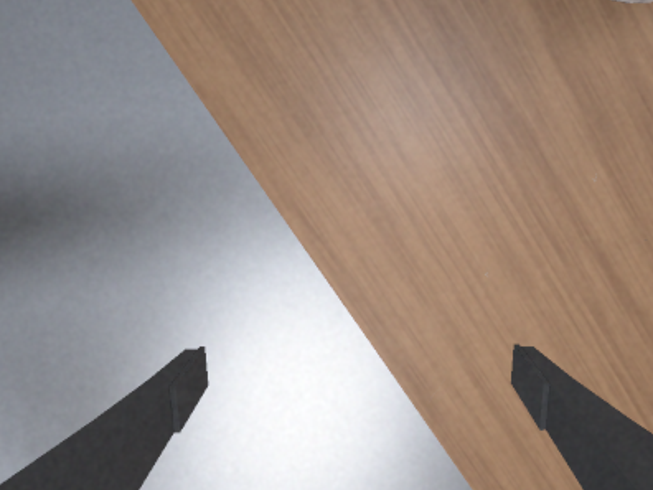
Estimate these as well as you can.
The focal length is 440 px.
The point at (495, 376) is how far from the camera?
19.3 cm.

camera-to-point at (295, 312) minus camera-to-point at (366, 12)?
2.8 cm.

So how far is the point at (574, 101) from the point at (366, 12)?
8.9 cm.

